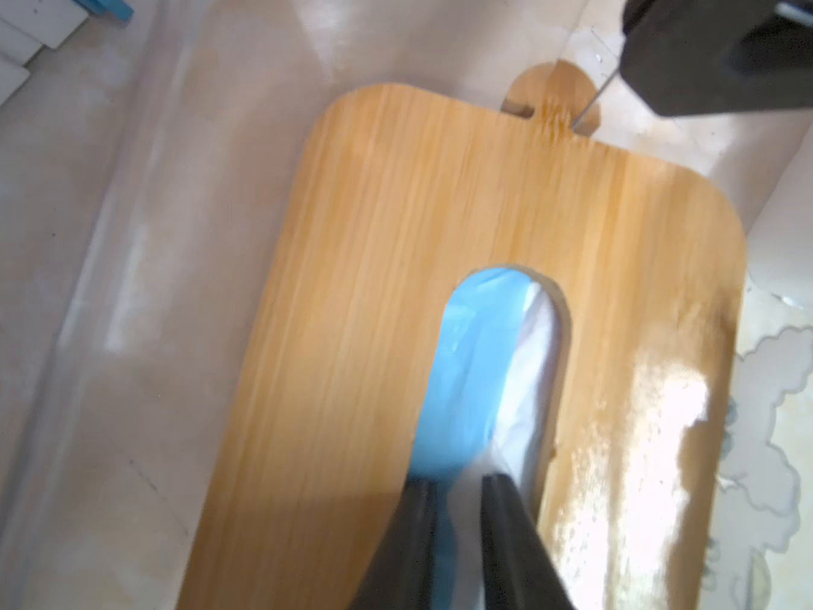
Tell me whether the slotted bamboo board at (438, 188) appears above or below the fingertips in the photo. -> Above.
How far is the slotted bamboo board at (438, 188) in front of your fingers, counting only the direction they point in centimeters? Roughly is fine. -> 3 cm.
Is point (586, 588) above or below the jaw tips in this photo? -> Below.
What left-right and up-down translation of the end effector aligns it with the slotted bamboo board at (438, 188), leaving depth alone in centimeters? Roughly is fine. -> Left: 0 cm and up: 6 cm.
